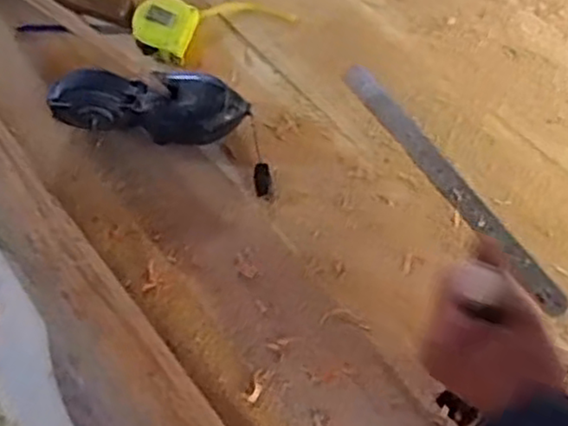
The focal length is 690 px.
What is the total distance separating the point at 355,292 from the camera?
66.5cm

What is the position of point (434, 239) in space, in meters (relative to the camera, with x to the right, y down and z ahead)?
(0.147, 0.026, 0.689)

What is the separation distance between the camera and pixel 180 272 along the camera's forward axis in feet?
2.184

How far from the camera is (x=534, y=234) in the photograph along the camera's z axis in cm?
69.8

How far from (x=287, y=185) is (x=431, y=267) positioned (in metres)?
0.164

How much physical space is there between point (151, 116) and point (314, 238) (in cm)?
20.2

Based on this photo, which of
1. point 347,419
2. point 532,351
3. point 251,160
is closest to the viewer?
point 532,351

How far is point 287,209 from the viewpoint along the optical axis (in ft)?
2.280

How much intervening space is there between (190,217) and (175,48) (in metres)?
0.195

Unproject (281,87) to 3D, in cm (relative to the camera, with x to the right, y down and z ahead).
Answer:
(-0.3, -13.7, 75.6)

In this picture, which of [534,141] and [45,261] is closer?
[45,261]

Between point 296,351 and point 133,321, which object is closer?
point 133,321

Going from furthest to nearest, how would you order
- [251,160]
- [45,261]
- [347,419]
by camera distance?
[251,160] → [347,419] → [45,261]

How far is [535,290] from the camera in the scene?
0.675 meters

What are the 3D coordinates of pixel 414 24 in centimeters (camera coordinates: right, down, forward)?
(14.9, -21.6, 79.9)

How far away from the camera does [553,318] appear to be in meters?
0.669

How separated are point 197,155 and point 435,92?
26.7cm

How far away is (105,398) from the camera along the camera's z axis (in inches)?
16.96

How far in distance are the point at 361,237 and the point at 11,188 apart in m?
0.329

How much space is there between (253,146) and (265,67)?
0.338 feet

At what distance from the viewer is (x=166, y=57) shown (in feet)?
2.500

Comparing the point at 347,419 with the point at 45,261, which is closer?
the point at 45,261

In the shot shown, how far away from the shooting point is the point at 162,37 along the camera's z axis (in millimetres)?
751
